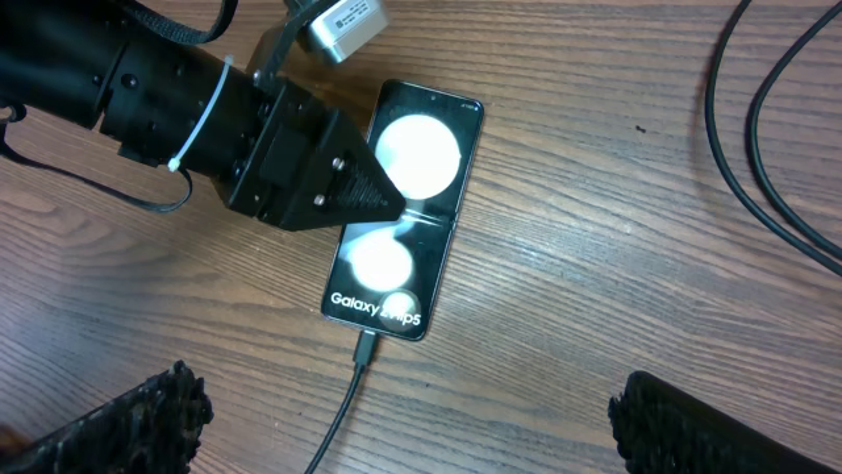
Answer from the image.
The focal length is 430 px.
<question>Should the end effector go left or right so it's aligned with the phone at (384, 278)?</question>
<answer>left</answer>
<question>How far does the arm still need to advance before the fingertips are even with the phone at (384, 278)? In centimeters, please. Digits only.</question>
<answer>17.4</answer>
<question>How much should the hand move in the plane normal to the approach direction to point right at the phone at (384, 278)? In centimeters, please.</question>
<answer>left 2.3, down 7.3</answer>
